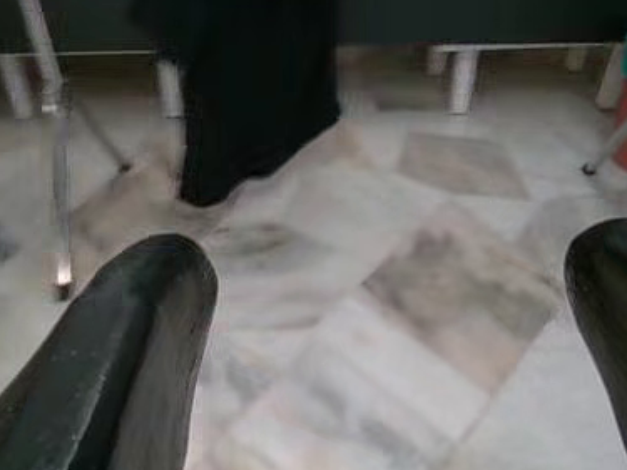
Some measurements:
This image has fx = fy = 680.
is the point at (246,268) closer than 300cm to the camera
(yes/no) yes
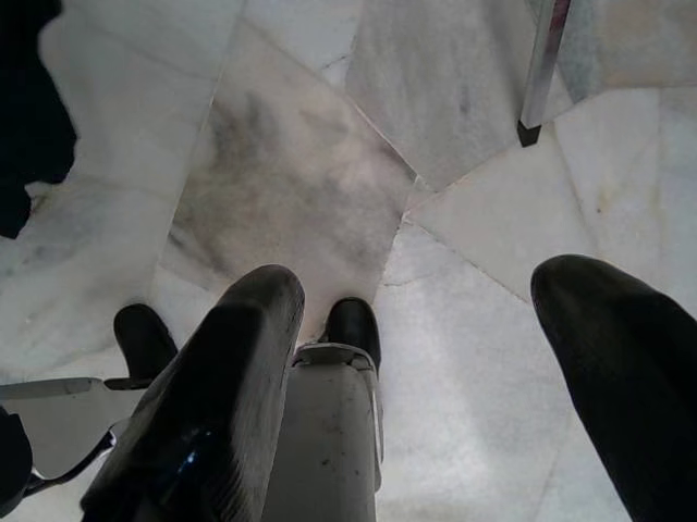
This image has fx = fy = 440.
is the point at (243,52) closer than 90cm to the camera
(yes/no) yes
